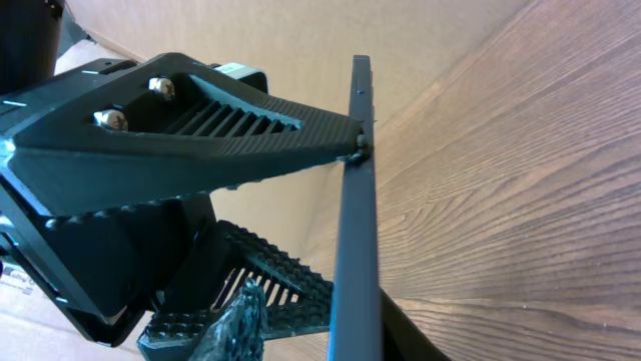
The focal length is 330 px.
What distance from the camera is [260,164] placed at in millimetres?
80

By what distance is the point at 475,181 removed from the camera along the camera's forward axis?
37.1cm

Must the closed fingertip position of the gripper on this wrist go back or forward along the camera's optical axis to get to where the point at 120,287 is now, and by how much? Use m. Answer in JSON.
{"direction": "forward", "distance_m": 0.023}

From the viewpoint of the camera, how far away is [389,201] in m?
0.55

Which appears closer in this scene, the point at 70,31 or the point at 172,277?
the point at 172,277

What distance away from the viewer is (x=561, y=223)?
10.11 inches

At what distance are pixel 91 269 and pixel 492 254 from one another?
31.6cm

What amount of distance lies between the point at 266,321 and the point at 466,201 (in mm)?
314

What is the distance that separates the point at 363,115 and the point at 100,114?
72mm

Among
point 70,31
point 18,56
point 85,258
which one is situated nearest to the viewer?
point 85,258

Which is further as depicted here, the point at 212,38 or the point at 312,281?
the point at 212,38

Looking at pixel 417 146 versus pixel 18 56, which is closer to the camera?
pixel 18 56

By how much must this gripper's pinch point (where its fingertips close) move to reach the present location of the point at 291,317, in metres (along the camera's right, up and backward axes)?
(-0.010, -0.018, -0.030)

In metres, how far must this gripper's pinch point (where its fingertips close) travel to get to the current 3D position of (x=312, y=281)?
0.04

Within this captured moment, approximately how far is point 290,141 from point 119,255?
80mm

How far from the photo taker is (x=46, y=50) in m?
0.14

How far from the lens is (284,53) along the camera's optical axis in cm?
63.3

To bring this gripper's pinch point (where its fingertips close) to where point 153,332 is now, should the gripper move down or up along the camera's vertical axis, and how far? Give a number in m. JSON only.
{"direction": "down", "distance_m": 0.023}

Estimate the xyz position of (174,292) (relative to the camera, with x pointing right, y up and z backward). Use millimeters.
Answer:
(-59, -47, -134)

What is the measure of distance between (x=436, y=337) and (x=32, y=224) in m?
0.35

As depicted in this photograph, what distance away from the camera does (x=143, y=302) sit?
0.13 metres

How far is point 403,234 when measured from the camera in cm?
46.7

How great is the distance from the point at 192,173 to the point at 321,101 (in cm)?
66.2

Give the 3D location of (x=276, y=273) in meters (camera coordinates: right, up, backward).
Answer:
(-0.018, -0.041, -0.141)

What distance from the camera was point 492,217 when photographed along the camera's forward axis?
0.33 metres

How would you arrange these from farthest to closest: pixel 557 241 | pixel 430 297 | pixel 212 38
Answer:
pixel 212 38, pixel 430 297, pixel 557 241

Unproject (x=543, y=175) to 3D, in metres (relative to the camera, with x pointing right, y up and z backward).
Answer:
(0.203, 0.003, -0.290)
